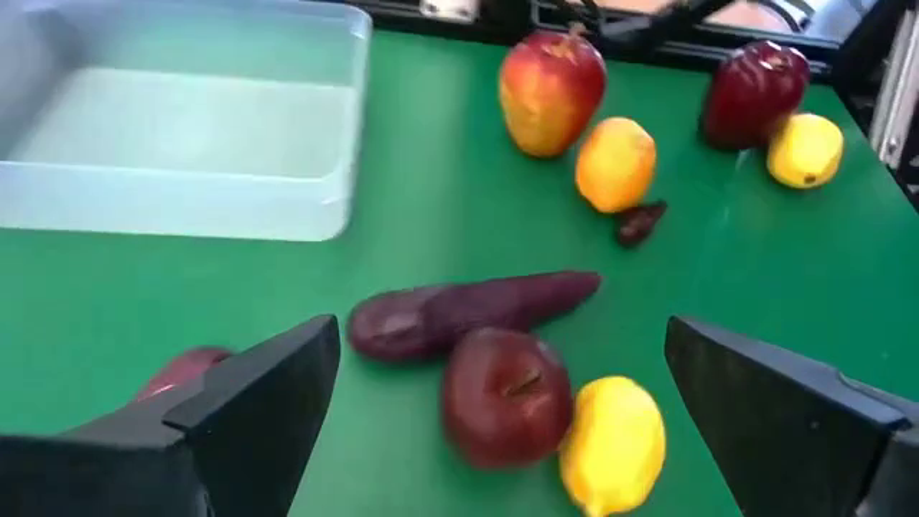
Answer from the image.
Q: The gripper needs to line up with the lemon; what side-to-side move does that take, in centimeters?
A: 6.1 centimeters to the right
Q: How far away along the pointing direction is the dark red fruit from the gripper fingertips, in centimeters?
A: 7.5 centimeters
Q: Is the purple eggplant inside 30 centimeters of the manipulator's finger tips?
A: yes
Q: What forward advance puts the fingertips level with the lemon, in centimeters?
A: 8.6 centimeters
Q: Up-down offset from the TCP line to the lemon, per the wrist camera, in centimeters?
A: 10.2 centimeters down
